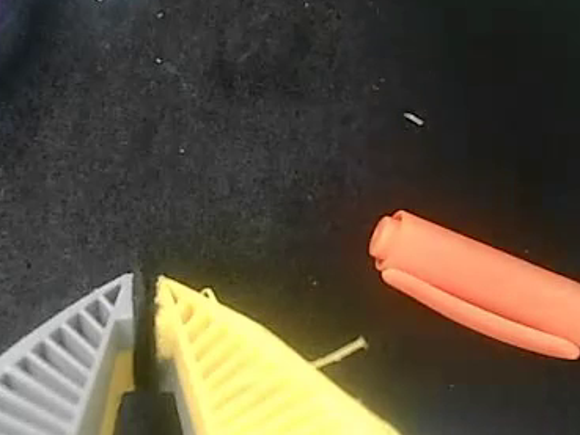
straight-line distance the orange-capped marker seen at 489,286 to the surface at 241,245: 2 in
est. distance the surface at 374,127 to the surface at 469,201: 1 in
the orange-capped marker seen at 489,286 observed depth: 5 in
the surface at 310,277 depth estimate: 5 in
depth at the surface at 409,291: 5 in
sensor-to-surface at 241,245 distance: 5 in
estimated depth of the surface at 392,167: 6 in
